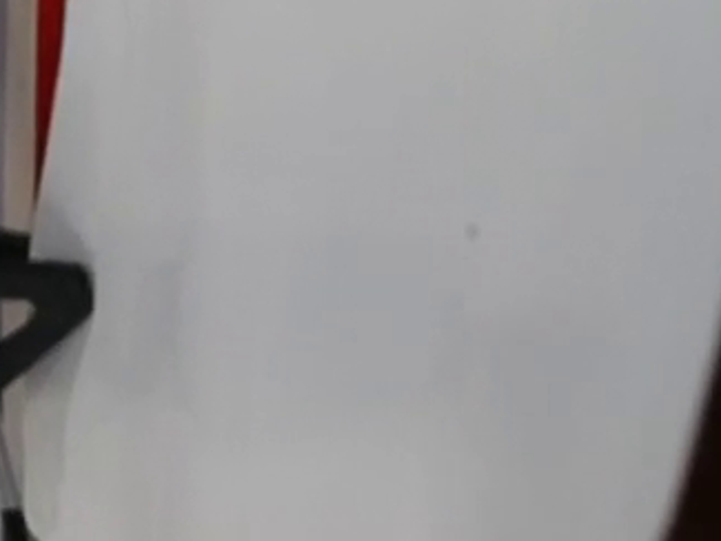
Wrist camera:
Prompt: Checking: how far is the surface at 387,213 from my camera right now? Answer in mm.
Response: 185 mm, roughly.

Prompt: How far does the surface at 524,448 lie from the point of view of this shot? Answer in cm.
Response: Depth: 15.2 cm.

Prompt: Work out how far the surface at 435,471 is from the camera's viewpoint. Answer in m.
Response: That's 0.174 m.

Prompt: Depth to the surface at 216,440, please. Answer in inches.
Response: Estimated at 10.6 in.

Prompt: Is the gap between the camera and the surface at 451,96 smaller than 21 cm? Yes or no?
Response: yes

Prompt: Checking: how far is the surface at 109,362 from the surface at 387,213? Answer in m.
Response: My estimate is 0.183 m.

